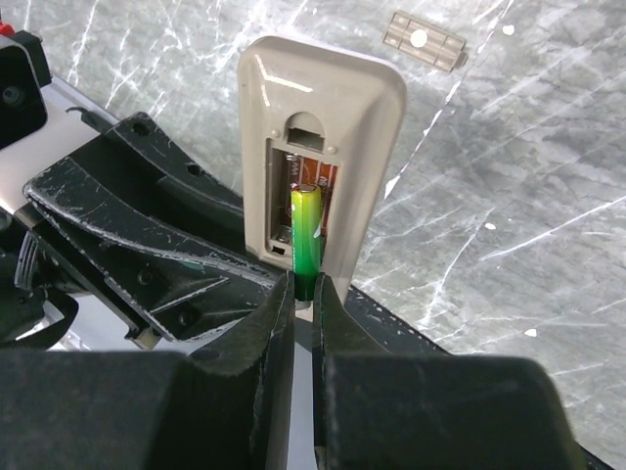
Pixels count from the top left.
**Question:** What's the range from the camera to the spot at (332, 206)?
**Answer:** 12.7 cm.

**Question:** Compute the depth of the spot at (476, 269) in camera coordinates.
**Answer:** 33.3 cm.

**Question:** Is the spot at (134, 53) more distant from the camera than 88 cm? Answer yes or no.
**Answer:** No.

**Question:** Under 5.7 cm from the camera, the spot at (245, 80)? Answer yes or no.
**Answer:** No.

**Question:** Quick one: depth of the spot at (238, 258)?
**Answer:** 16.3 cm.

